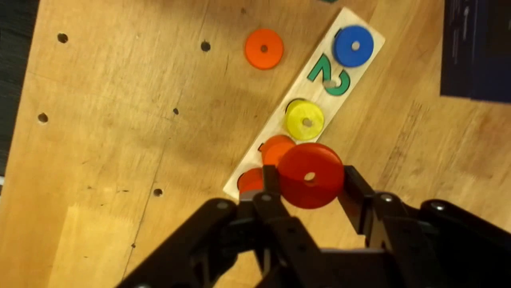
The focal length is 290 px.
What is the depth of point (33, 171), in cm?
30.1
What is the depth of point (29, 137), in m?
0.293
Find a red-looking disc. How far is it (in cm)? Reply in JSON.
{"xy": [311, 159], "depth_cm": 15.6}
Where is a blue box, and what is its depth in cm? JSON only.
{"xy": [475, 51], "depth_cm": 26.0}
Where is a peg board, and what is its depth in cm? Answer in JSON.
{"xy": [301, 90], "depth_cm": 29.1}
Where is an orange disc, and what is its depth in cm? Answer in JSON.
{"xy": [264, 58], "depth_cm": 28.2}
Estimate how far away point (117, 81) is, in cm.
28.7
